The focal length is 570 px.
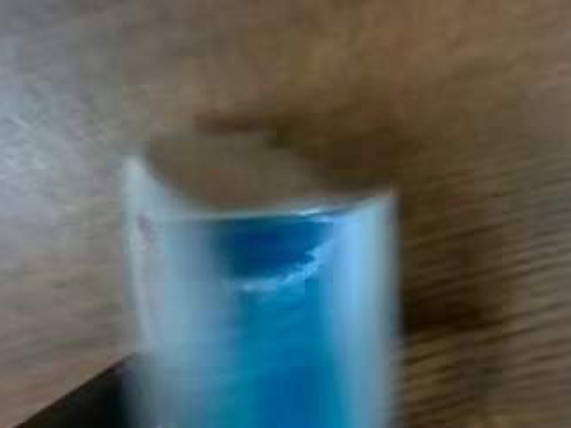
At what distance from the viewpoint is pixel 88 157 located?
0.371 feet

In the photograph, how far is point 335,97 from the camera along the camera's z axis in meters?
0.103

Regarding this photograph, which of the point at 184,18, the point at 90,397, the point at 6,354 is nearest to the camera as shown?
the point at 90,397

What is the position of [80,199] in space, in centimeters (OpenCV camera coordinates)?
(-3.8, -0.3, 11.6)

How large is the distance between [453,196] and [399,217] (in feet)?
0.036

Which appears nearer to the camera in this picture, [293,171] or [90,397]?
[90,397]

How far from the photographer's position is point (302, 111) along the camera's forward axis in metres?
0.104

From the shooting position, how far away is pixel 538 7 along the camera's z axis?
9.3 centimetres

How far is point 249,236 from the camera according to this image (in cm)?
8.4

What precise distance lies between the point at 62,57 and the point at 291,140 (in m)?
0.043

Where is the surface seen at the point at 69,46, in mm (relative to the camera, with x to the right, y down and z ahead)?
(-38, -30, 108)

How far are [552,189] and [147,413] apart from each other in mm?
80

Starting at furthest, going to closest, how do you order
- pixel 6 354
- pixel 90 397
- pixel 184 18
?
pixel 6 354, pixel 184 18, pixel 90 397

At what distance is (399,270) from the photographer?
110mm

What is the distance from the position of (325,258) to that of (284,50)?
0.131 ft

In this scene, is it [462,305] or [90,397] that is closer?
[90,397]

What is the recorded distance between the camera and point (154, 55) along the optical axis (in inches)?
4.17

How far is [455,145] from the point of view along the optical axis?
102 millimetres

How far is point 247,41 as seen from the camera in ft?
0.336

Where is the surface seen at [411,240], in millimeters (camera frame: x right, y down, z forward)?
(24, 5, 108)

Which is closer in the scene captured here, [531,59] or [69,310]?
[531,59]
